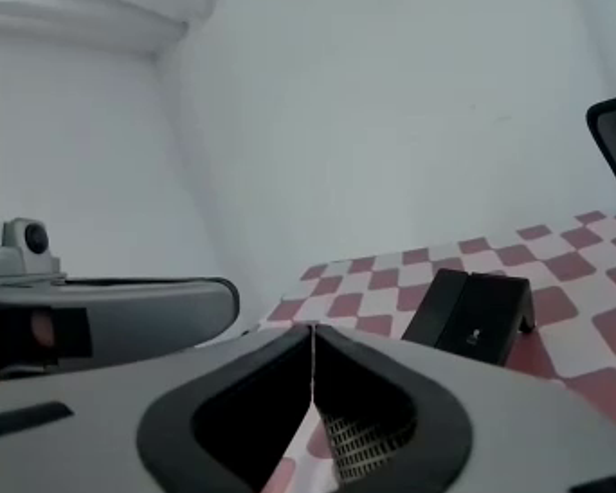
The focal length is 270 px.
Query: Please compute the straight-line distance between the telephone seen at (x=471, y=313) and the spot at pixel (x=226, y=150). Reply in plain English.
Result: The 3D distance between the telephone seen at (x=471, y=313) and the spot at pixel (x=226, y=150) comes to 138.2 cm.
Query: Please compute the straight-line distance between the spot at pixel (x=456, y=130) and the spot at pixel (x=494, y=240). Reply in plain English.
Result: The 3D distance between the spot at pixel (x=456, y=130) and the spot at pixel (x=494, y=240) comes to 63.1 cm.
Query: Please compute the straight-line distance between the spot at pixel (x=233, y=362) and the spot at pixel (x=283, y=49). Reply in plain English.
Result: The 3D distance between the spot at pixel (x=233, y=362) and the spot at pixel (x=283, y=49) comes to 134.9 cm.
